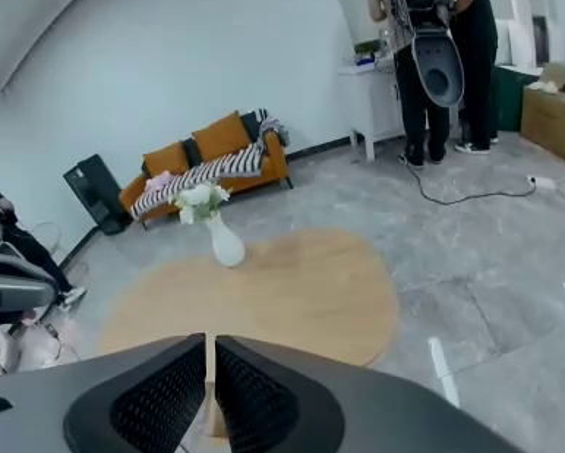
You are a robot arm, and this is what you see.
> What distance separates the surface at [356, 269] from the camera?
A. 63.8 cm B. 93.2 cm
A. 63.8 cm
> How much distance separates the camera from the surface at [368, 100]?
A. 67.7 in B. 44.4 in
A. 67.7 in
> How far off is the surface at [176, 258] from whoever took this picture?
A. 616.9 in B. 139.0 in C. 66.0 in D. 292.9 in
C. 66.0 in
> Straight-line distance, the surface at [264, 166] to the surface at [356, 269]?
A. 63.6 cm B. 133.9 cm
B. 133.9 cm
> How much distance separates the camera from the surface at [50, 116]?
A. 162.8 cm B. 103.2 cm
A. 162.8 cm
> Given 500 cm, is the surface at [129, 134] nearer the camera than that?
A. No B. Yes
B. Yes
